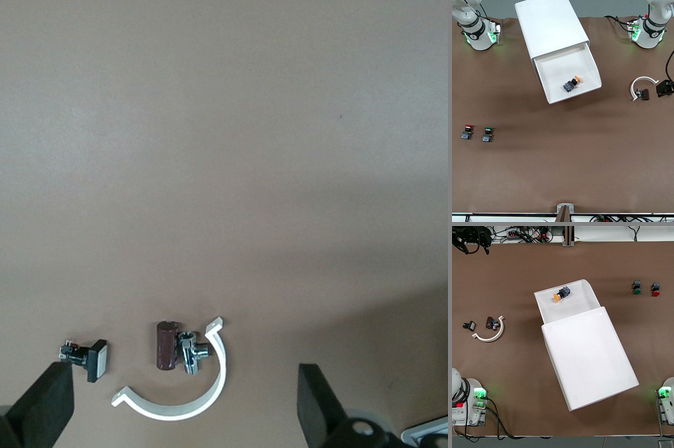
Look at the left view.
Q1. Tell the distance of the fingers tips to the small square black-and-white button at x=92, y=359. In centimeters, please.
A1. approx 39.7 cm

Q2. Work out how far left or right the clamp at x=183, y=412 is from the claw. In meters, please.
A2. Estimate: 0.027 m to the left.

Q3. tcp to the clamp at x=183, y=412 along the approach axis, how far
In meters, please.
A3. I'd say 0.366 m.

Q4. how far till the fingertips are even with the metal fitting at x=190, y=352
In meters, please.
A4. The metal fitting at x=190, y=352 is 0.352 m ahead.

